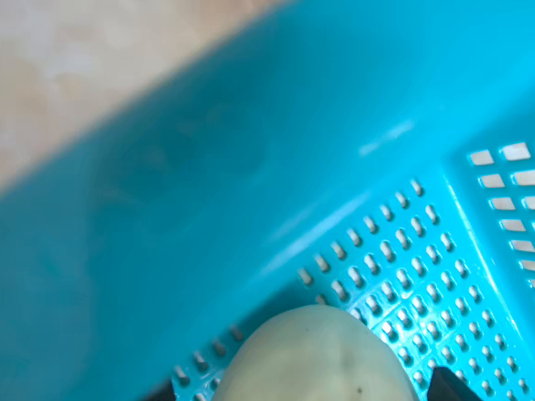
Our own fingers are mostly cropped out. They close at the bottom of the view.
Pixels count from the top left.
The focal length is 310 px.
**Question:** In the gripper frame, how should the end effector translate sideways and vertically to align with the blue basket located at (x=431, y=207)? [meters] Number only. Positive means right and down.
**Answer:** (0.060, -0.024)

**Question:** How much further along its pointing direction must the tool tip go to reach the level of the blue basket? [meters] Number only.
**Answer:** 0.064

